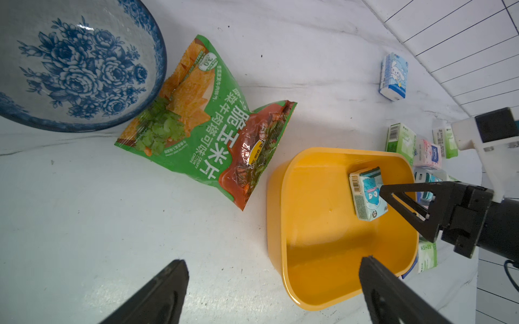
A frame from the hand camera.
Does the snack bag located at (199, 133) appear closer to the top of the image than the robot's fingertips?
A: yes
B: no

A: yes

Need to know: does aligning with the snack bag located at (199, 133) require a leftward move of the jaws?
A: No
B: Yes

B: Yes

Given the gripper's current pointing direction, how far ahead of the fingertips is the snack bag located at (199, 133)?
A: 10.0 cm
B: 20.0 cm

A: 10.0 cm

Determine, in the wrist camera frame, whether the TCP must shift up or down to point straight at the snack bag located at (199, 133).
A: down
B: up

B: up

